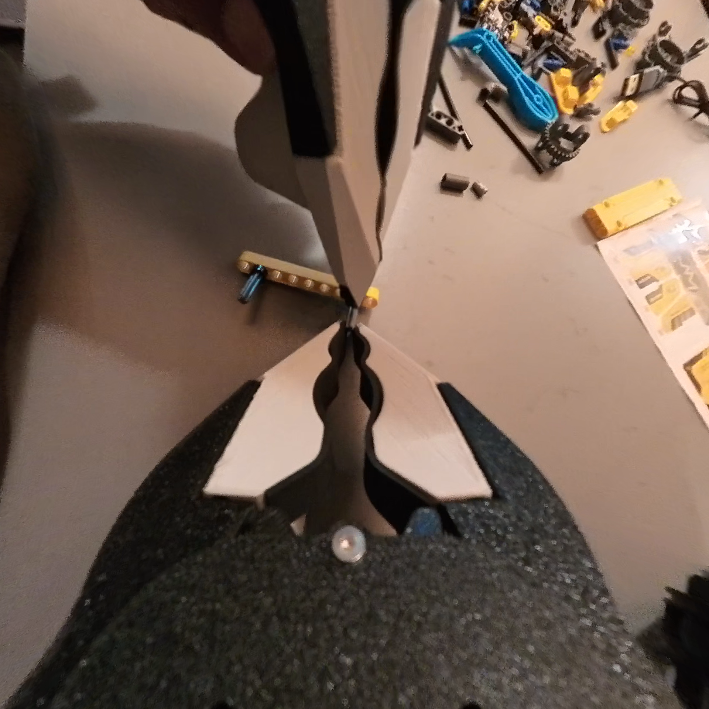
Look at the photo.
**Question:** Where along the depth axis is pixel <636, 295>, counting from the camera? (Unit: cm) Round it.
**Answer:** About 20 cm

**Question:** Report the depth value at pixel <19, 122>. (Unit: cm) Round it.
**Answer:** About 13 cm

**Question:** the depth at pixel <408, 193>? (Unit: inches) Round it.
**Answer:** About 7 in

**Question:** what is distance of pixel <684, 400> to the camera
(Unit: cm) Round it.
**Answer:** About 19 cm

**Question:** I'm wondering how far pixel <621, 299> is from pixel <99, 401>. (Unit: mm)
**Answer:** About 304 mm

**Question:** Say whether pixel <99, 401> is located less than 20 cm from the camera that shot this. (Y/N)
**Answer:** Y

